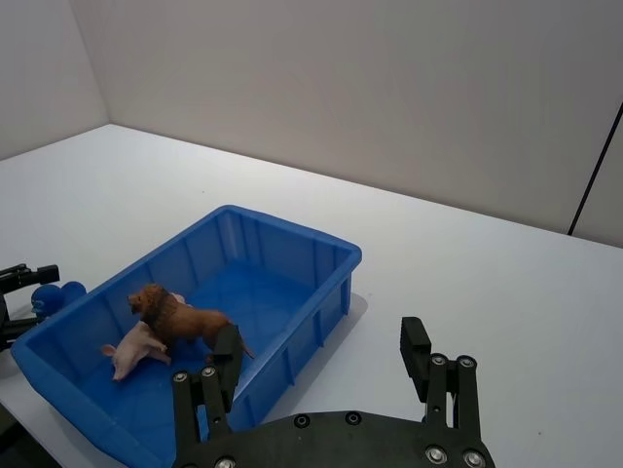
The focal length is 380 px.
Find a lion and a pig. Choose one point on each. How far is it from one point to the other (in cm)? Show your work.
Lion: pixel (181, 319), depth ≈ 32.3 cm
Pig: pixel (129, 352), depth ≈ 32.5 cm
Difference in the image plane ≈ 5.4 cm
Depth difference = 32.5 - 32.3 = 0.2 cm
Total distance = √(difference in the image plane² + depth difference²) = √(5.4² + 0.2²) = 5.4 cm
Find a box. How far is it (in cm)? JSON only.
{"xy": [291, 234], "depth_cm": 39.1}
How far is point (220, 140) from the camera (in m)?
0.726
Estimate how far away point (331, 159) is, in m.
0.616
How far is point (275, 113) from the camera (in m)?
0.624
